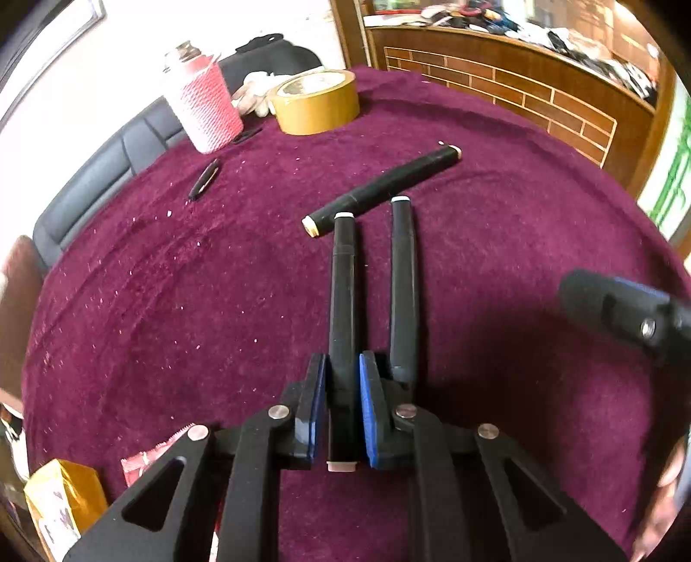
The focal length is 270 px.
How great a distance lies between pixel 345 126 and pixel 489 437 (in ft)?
1.010

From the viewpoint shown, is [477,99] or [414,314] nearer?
[414,314]

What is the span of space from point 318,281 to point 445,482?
0.128 m

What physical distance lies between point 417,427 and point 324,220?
0.138 m

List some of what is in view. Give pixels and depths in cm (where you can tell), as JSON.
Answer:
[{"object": "pink knitted sleeve", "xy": [203, 106], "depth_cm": 24.6}, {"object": "pale blue cap", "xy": [401, 198], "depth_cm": 16.7}, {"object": "dark maroon velvet tablecloth", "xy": [173, 303], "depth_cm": 17.4}, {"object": "white end cap", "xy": [345, 215], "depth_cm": 16.7}, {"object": "dark sofa", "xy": [108, 160]}]

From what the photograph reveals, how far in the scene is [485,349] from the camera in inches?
4.66

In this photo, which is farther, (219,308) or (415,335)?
(219,308)

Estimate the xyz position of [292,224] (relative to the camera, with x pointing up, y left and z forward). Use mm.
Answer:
(49, 39, 189)

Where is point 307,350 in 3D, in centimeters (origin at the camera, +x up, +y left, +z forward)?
(-3.1, 1.9, 13.7)

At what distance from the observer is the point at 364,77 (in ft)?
1.143

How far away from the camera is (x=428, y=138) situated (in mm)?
222

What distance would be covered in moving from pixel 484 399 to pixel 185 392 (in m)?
0.169

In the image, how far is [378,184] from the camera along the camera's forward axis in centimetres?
17.7

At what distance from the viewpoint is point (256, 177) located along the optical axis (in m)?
0.237

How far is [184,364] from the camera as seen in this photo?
0.478 ft

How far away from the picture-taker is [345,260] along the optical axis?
0.150 metres

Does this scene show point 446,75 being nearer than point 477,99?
No

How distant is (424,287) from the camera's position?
14.3cm
